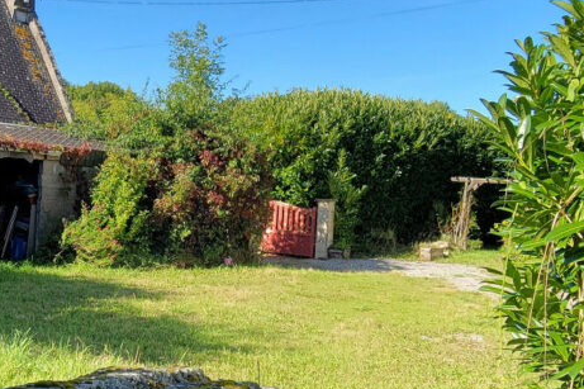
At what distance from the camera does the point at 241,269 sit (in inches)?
535

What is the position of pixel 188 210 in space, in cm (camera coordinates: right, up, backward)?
(-210, -33, -1339)

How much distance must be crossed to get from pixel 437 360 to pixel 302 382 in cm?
199

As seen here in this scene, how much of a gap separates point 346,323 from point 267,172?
6.50 metres

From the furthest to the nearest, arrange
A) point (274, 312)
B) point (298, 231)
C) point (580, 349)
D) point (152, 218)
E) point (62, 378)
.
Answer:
point (298, 231), point (152, 218), point (274, 312), point (62, 378), point (580, 349)

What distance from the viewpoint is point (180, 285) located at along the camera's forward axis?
1117 cm

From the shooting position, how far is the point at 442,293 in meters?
12.1

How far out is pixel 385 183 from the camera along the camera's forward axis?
19.2 metres

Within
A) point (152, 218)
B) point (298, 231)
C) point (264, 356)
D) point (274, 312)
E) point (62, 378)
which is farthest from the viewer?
point (298, 231)

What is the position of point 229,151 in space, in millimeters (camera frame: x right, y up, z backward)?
(-1357, 895, -14362)

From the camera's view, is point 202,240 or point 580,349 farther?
point 202,240

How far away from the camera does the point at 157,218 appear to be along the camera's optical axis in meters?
13.4

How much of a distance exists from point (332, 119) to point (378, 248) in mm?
3756

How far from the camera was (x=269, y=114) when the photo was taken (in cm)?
1848

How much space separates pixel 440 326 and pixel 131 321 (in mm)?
3945

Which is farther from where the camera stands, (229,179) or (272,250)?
(272,250)

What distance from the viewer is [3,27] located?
60.0 ft

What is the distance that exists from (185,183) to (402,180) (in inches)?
321

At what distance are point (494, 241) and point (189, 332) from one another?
638 inches

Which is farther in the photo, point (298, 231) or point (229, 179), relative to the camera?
point (298, 231)

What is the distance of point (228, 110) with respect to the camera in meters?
15.5

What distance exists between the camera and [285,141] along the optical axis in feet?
58.9

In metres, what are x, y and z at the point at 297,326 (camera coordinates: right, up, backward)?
(0.03, -1.61, -8.37)
